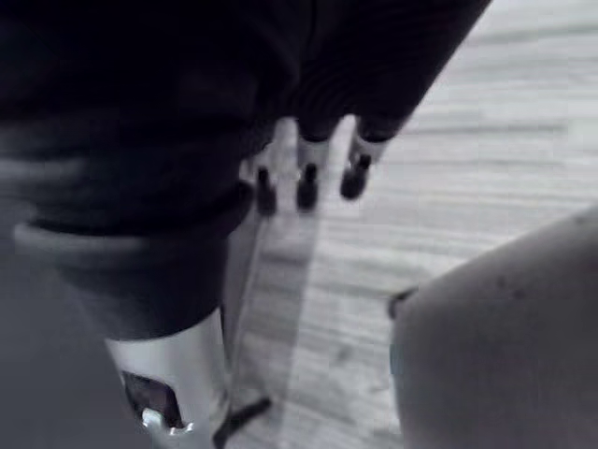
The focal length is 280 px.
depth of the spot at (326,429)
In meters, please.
~0.568 meters
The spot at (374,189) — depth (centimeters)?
~63.4 centimeters
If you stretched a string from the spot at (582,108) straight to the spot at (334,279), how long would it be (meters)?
~0.572 meters
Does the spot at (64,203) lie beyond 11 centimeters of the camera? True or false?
False
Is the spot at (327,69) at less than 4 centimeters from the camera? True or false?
False
